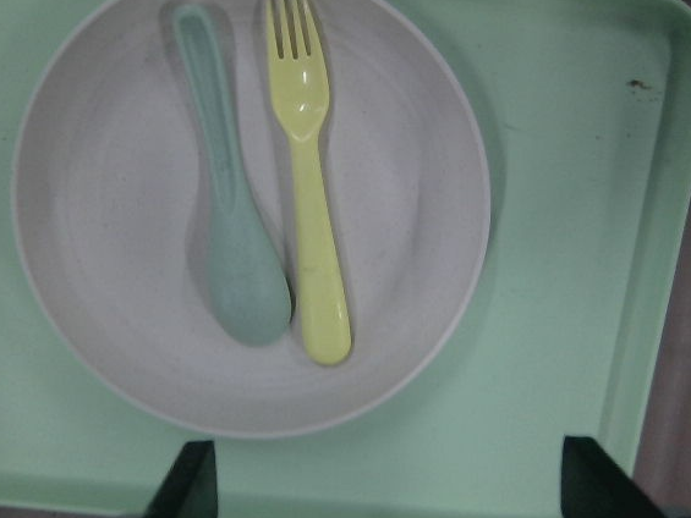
Question: Where along the depth axis is the spot at pixel (541,490), counting from the camera? Use inches. A rough figure will do. Reply in plain English.
Answer: Its depth is about 12 inches.

Question: Where along the depth axis is the spot at pixel (76,433), counting from the camera? Use inches. A rough figure will do. Reply in plain English.
Answer: I'd estimate 11 inches.

Question: From this vantage point, how far off is the spot at pixel (546,145)? Use inches. A rough figure will do. Reply in plain English.
Answer: The depth is 10 inches.

Question: Tell me the distance from the camera to the spot at pixel (334,422). Use inches. A rough figure will do. Reply in plain English.
Answer: Somewhere near 10 inches.

Question: please estimate depth for the spot at pixel (424,92)
Use inches. A rough figure will do. Reply in plain English.
Answer: Close to 9 inches.

